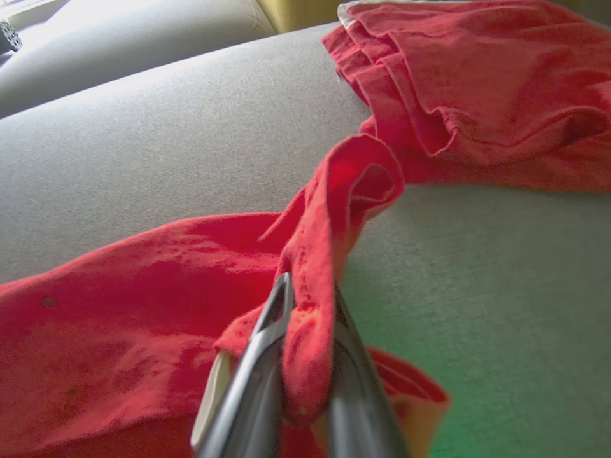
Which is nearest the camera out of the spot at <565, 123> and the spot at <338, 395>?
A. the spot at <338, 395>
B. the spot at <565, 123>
A

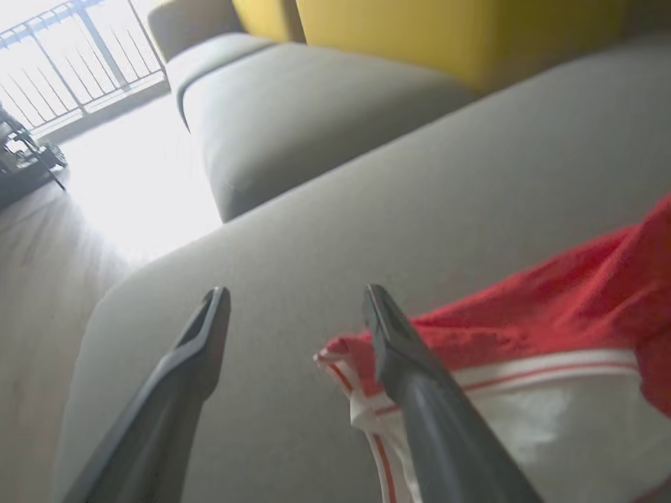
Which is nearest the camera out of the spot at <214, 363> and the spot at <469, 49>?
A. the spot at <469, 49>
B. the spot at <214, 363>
B

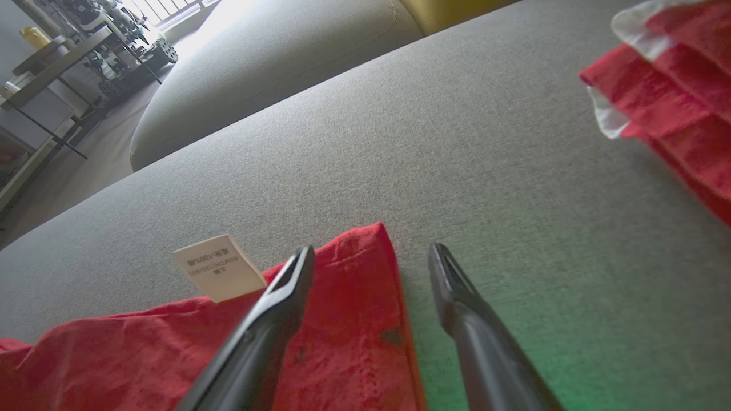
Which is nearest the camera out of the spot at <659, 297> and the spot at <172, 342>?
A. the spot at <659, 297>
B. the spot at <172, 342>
A

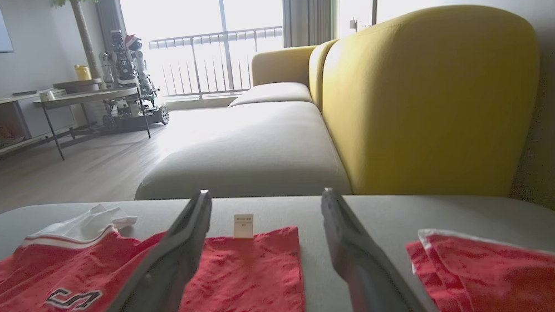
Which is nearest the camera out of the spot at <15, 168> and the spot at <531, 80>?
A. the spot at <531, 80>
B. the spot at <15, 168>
A

